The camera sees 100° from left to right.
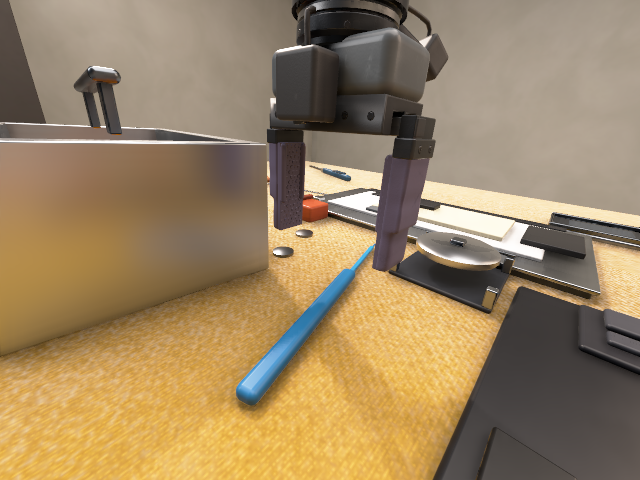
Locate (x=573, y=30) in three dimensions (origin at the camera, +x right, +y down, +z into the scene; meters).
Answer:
(1.660, -1.372, 1.762)

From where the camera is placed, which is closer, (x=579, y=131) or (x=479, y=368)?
(x=479, y=368)

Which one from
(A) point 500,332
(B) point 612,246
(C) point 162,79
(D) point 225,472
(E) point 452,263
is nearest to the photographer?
(D) point 225,472

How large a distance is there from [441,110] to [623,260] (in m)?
2.391

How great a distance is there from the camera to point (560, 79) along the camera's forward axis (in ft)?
6.091

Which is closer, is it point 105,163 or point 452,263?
point 105,163

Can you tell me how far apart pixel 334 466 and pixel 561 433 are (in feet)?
0.419

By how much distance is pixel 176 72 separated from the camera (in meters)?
2.136

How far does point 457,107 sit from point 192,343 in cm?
273.6

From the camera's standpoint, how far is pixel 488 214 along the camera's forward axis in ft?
1.700

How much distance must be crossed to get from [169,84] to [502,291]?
8.626ft

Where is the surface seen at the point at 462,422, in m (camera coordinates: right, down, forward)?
(0.081, 0.103, 0.152)

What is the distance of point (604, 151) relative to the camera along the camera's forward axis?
5.921 feet

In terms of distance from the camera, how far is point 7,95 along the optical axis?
90.5cm

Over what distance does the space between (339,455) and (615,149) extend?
103.37 inches

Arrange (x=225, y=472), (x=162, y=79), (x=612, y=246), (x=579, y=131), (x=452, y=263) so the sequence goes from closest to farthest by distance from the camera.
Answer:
(x=225, y=472), (x=452, y=263), (x=612, y=246), (x=579, y=131), (x=162, y=79)

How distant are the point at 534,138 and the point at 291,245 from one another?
2.451m

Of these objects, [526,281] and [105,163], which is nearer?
[105,163]

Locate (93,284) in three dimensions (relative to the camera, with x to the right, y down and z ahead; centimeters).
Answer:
(-17.3, 3.4, 20.6)

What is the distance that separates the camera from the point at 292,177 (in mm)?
233

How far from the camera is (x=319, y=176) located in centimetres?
95.7

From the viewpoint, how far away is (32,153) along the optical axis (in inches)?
6.44

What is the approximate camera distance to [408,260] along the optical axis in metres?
0.348
